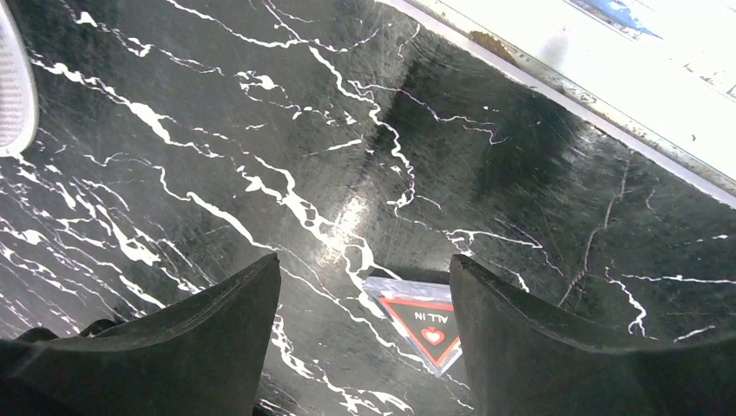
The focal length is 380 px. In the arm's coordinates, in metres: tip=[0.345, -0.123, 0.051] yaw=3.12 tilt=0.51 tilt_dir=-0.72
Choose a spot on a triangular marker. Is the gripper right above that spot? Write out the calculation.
Triangular marker: pixel (415, 302)
Where the gripper would land: (382, 210)
Gap right in the picture ≈ 0.022 m
Gap up in the picture ≈ -0.046 m
Picture right, in the arm's axes = (cos(yaw), sin(yaw)) = (cos(3.12), sin(3.12)) = (-1.000, 0.022)
Picture up, in the arm's axes = (-sin(yaw), cos(yaw)) = (-0.022, -1.000)
Move = gap right × picture right + gap up × picture up = 0.022 × (-1.000, 0.022) + (-0.046) × (-0.022, -1.000) = (-0.021, 0.046) m
Target = tip + move = (0.345, -0.123) + (-0.021, 0.046) = (0.324, -0.077) m
Distance to move = √((-0.021)² + 0.046²) = 0.051 m
Lined up (within 0.02 m)? 0.051 ≥ 0.02, so no
